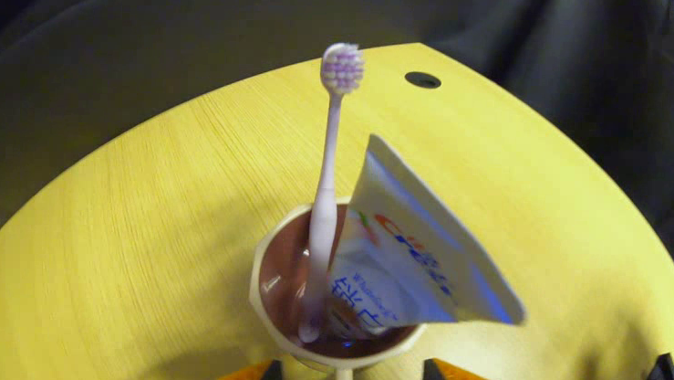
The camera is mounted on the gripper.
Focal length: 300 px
### how far between pixel (x=354, y=169) and pixel (x=160, y=201)
[A] 7.1 in
[B] 4.6 in
[C] 11.1 in
[D] 17.2 in
A

### What's the depth of pixel (x=160, y=201) in this frame?
[A] 19.2 in
[B] 9.3 in
[C] 13.4 in
B

### Can you see whether pixel (x=131, y=248) or pixel (x=460, y=100) is farther from the camera?
[A] pixel (x=460, y=100)
[B] pixel (x=131, y=248)
A

### Could you estimate how far pixel (x=578, y=153) is from the camera?
[A] 22.9 in
[B] 11.3 in
B

### Based on this photo, what's the distance between pixel (x=578, y=153) and pixel (x=582, y=259)?
[A] 15.9 in
[B] 7.3 in
[C] 10.8 in
[D] 4.9 in
B

### which is deeper pixel (x=354, y=169) or pixel (x=511, y=116)
[A] pixel (x=354, y=169)
[B] pixel (x=511, y=116)
B

### How far is pixel (x=582, y=259) from me, looking through this camera?
[A] 4.3 in
[B] 7.7 in
[C] 2.4 in
B

